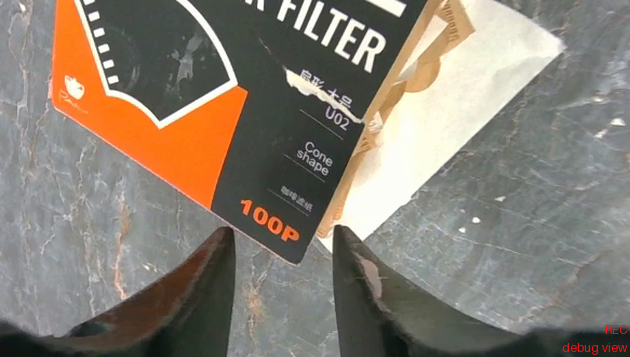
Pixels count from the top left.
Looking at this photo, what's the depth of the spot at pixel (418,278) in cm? 21.7 centimetres.
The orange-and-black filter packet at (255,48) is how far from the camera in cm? 14.8 centimetres.
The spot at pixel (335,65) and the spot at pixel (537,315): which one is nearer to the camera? The spot at pixel (335,65).
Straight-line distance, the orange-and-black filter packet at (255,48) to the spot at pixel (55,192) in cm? 23.3 centimetres.
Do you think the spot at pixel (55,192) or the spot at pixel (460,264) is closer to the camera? The spot at pixel (460,264).
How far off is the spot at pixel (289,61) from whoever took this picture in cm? 14.4 centimetres.
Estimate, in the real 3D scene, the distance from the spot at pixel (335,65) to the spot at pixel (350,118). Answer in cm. 1.6 centimetres.
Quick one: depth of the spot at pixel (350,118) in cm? 13.9 centimetres.
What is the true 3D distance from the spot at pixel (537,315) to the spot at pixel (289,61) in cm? 14.8 centimetres.
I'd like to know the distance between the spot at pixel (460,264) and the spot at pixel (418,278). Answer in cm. 2.1 centimetres.
